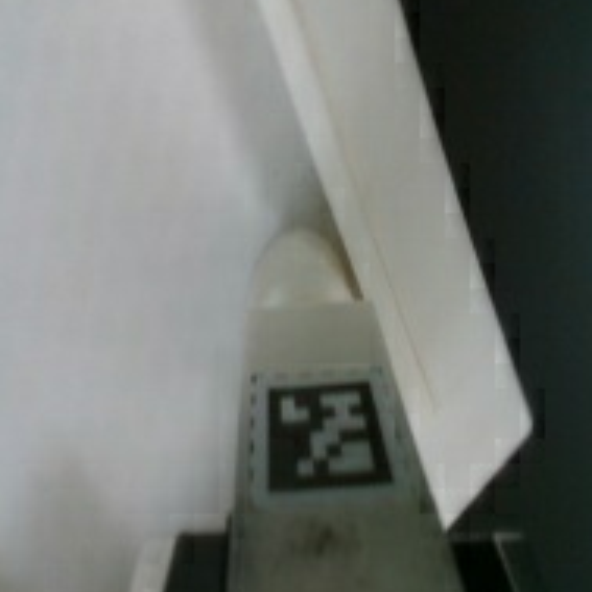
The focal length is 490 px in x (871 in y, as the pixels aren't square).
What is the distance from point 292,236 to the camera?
144mm

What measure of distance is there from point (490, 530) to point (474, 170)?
2.88 inches

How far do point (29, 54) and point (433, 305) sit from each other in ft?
0.376

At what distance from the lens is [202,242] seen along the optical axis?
5.79 inches

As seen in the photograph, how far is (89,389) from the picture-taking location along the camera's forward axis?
151mm

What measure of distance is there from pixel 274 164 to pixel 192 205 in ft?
0.081

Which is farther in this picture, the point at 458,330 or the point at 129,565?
the point at 129,565

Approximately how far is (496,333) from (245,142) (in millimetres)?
76

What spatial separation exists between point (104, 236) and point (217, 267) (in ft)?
0.107

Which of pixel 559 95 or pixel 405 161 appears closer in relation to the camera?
pixel 405 161

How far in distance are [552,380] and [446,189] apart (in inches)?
2.80

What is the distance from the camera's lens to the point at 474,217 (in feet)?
0.508

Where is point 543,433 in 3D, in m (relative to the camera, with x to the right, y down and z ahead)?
(0.085, 0.027, 0.170)

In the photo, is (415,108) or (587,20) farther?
(587,20)

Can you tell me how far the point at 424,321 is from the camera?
0.130m

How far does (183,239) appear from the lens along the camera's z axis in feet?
0.481

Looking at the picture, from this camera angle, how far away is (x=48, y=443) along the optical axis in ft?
0.502

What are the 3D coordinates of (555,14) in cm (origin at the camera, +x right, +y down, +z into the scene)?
(7.7, -4.7, 14.7)

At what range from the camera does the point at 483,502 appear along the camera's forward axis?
6.78 inches

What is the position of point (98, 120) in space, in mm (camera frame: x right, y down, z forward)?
(-55, -28, 139)

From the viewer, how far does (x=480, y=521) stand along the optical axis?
0.173 m
